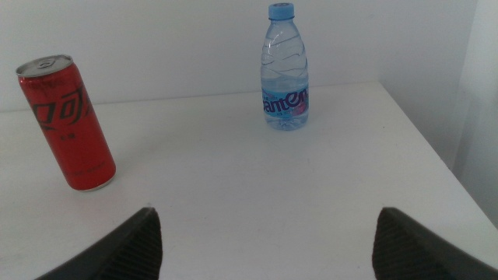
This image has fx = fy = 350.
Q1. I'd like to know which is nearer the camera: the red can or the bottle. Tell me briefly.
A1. Should be the red can.

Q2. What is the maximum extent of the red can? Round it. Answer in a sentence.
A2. I make the red can about 15 cm.

